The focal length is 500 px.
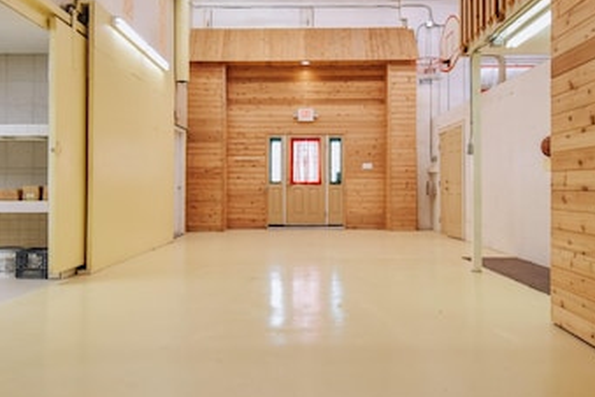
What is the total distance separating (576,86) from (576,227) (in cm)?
90

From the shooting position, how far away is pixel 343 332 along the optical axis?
328 centimetres

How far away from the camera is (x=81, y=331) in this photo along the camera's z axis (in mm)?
3268

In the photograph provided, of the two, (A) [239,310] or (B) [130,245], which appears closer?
(A) [239,310]

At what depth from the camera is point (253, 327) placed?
3.39 m

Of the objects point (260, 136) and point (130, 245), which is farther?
point (260, 136)

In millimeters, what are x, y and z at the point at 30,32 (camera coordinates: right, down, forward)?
(-2747, -1712, 5056)

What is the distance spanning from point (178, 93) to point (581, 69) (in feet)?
26.5

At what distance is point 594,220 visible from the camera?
2998 millimetres

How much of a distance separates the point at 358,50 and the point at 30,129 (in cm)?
746

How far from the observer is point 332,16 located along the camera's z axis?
1162 centimetres

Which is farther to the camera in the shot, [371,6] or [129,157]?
[371,6]

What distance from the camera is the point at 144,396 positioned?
88.9 inches

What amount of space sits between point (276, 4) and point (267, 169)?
386cm

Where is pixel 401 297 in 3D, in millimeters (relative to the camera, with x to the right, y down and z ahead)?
(895, 855, 4328)

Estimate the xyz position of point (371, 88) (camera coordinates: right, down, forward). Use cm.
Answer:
(171, -256, 1151)

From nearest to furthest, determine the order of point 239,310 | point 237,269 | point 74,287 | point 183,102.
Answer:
point 239,310 → point 74,287 → point 237,269 → point 183,102

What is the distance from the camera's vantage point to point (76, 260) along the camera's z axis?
17.7ft

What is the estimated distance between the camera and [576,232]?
10.5 ft

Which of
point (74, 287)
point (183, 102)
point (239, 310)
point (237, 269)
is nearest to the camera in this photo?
point (239, 310)

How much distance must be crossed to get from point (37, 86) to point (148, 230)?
8.80 feet

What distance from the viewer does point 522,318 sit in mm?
3666

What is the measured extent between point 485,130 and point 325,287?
14.8 ft
